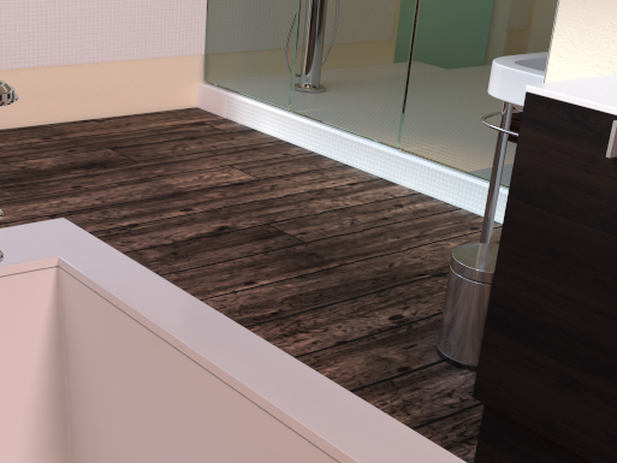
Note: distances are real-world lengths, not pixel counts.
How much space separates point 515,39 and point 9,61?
2133mm

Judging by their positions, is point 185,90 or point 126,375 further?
point 185,90

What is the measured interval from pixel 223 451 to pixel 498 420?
3.40ft

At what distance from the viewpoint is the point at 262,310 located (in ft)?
9.79

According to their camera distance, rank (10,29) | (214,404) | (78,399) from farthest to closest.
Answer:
(10,29), (78,399), (214,404)

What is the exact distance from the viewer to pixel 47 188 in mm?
3860

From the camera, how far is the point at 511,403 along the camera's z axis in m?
2.09

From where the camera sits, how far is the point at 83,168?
13.5 ft

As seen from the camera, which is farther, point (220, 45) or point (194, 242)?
point (220, 45)

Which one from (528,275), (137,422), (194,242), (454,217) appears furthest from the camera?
(454,217)

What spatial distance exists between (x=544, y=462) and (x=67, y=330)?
1.04 m

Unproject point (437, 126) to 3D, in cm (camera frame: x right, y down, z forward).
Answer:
(48, -39, 404)

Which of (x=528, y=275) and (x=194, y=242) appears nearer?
(x=528, y=275)

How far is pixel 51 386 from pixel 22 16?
10.6ft

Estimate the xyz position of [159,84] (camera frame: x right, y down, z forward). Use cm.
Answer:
(-70, -69, 501)

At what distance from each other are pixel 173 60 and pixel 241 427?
13.1 ft

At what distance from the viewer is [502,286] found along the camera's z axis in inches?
80.5

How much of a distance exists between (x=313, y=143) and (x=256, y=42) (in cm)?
58

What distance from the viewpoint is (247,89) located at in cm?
491

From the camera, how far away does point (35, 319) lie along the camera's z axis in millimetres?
1502

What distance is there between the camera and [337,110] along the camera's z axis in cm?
445

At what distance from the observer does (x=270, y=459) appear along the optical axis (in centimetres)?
118

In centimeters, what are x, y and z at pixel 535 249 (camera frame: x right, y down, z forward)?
(42, 3, 196)
